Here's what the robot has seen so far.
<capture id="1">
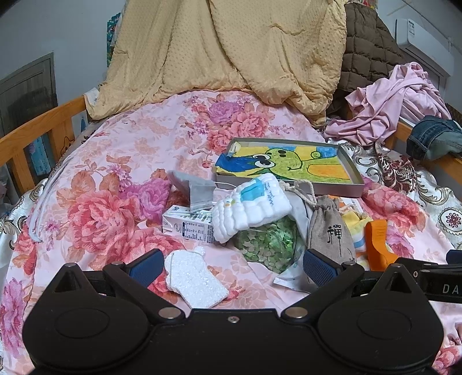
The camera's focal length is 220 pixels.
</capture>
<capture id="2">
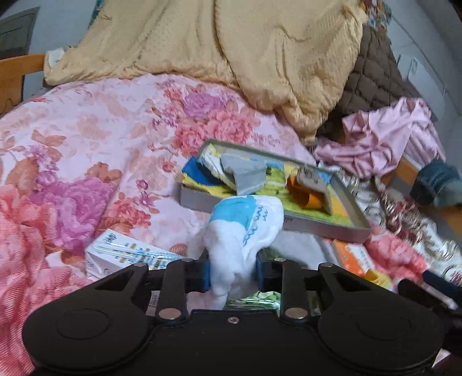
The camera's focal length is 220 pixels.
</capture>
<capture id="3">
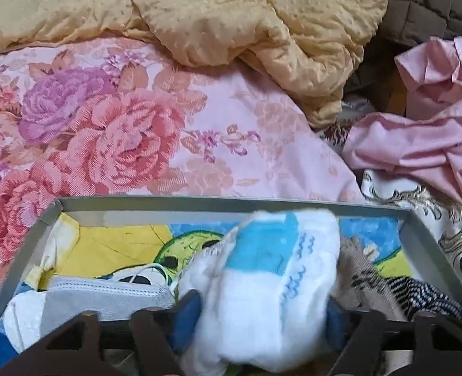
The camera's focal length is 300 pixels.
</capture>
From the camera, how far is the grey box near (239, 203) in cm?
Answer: 27
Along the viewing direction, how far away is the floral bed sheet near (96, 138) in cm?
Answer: 33
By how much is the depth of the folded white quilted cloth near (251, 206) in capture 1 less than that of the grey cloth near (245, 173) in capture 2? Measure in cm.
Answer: 9
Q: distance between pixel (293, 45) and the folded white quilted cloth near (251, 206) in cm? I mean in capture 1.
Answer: 101
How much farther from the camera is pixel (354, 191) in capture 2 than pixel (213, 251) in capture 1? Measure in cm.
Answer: 19
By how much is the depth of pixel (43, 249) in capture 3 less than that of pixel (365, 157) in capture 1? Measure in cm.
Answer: 36
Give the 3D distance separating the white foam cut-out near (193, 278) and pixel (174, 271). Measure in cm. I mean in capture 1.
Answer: 3
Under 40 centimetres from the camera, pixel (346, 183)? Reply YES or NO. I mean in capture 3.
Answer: YES
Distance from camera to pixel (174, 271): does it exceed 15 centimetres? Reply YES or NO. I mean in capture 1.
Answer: YES
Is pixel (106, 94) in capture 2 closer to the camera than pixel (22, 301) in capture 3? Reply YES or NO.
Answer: NO
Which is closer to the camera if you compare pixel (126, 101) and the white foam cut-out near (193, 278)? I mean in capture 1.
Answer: white foam cut-out near (193, 278)
